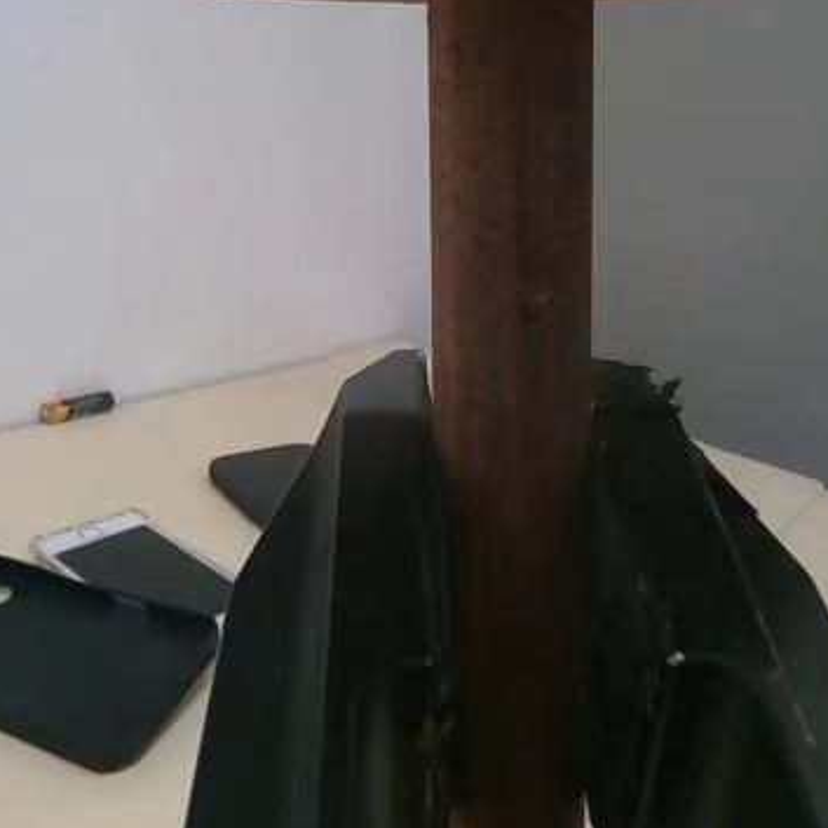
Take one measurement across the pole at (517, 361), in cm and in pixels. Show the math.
Physical size ≈ 1.2 cm
Opposite edges: (432, 361), (589, 361)
Size in pixels = 589 - 432 = 157 px
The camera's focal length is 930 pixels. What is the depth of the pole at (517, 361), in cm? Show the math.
Depth = focal length × physical size / size in pixels = 930 × 1.2 / 157 = 7.1 cm
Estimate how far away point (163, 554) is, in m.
0.452
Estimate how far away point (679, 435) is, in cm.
7.5
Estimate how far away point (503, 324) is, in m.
0.069
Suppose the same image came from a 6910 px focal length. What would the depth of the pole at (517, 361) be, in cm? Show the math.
Depth = focal length × physical size / size in pixels = 6910 × 1.2 / 157 = 52.8 cm
